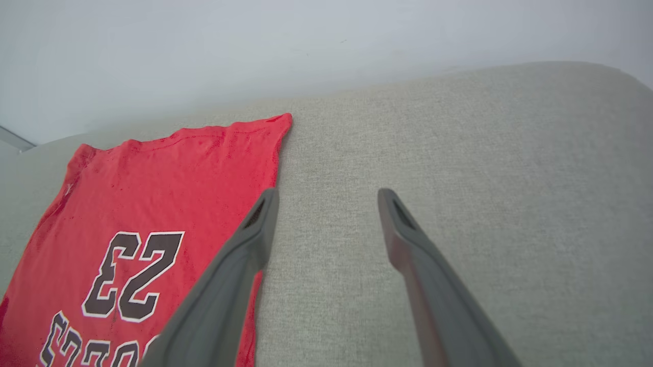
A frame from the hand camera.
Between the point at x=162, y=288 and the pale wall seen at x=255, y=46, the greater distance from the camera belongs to the pale wall seen at x=255, y=46.
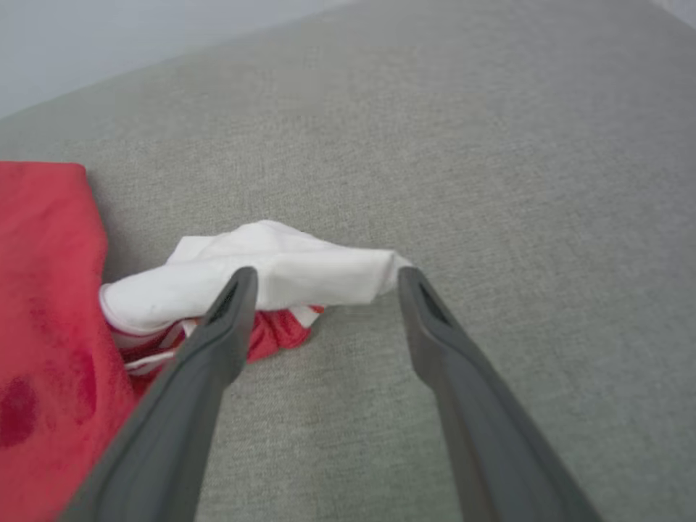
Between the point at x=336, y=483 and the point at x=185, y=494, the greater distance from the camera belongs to the point at x=336, y=483.
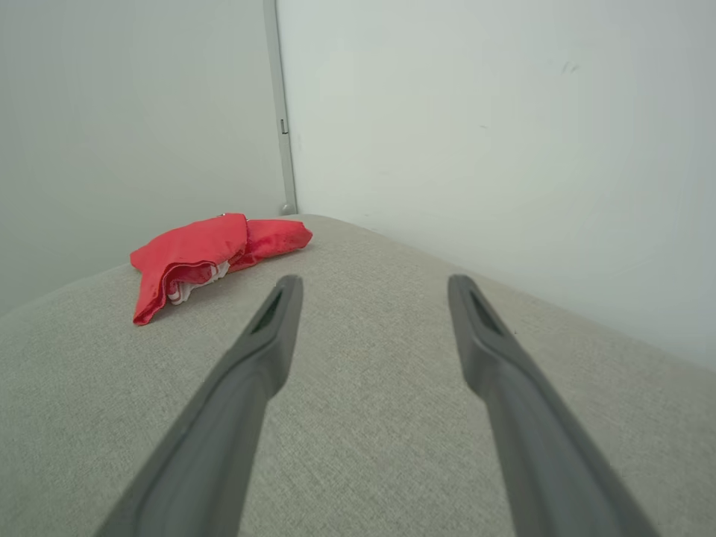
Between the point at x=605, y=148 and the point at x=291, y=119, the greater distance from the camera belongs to the point at x=291, y=119.
